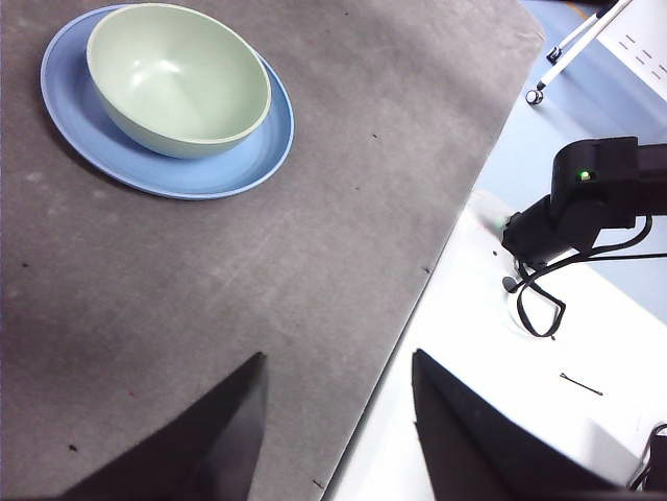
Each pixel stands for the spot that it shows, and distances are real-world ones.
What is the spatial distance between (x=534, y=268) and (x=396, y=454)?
0.259m

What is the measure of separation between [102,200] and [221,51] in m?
0.171

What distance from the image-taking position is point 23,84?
371 mm

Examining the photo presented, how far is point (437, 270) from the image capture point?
18.61 inches

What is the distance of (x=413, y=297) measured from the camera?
1.458 ft

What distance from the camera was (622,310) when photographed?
1.889 ft

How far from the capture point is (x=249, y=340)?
0.358 metres

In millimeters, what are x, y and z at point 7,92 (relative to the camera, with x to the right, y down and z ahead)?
(-255, -122, 362)

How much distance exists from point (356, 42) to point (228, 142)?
0.290 metres

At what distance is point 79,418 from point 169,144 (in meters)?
0.195

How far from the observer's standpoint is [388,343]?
0.410m

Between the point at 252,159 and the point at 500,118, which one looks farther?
the point at 500,118

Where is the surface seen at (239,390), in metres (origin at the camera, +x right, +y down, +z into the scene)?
(-0.021, 0.029, 0.099)

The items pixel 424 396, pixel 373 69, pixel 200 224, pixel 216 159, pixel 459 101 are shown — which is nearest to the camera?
pixel 424 396

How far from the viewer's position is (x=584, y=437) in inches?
18.13

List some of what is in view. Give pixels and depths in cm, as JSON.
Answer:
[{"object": "black arm segment", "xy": [584, 204], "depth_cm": 41.5}]

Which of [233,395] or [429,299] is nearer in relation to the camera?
[233,395]

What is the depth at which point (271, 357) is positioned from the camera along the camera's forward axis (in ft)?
1.181
